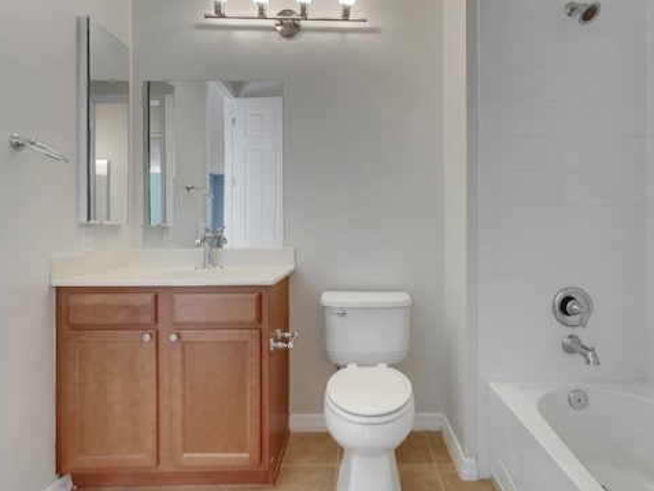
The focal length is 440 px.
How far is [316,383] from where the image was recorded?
2.36 meters

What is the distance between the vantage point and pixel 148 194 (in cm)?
244

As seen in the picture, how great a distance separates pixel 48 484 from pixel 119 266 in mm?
978

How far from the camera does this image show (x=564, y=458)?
1.19m

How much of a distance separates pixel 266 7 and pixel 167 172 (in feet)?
3.32

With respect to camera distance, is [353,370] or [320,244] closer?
[353,370]

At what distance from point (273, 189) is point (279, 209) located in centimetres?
11

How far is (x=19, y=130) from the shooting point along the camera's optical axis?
5.38ft

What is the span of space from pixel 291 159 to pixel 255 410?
4.14ft

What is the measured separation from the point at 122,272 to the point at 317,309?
95cm

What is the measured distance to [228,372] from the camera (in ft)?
5.82

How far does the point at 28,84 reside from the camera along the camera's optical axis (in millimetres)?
1682

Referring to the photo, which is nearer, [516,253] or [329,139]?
[516,253]

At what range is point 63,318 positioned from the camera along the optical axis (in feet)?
5.91

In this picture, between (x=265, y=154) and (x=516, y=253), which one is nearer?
(x=516, y=253)

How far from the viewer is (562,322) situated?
1.80 m

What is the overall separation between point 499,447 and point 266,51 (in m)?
2.20

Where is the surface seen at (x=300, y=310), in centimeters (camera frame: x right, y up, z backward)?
(-13, -35, -237)

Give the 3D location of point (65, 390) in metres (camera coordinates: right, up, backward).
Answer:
(-1.02, -0.57, -1.80)

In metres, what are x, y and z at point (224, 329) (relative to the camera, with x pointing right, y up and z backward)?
(-0.40, -0.33, -1.77)

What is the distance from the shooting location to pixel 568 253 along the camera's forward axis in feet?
5.93
